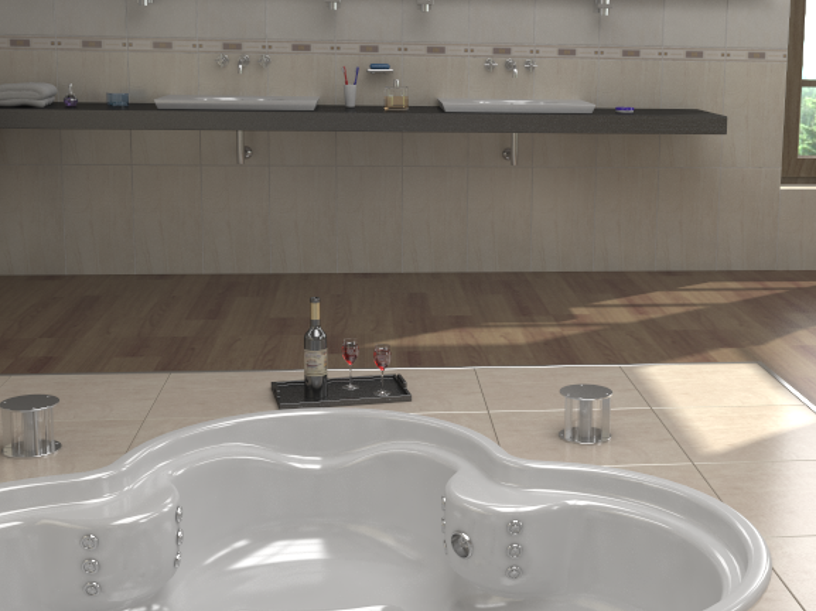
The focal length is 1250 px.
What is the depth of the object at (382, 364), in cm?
388.4
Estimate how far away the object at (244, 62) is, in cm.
552.8
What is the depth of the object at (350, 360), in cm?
394.5
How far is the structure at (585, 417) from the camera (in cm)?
354.3
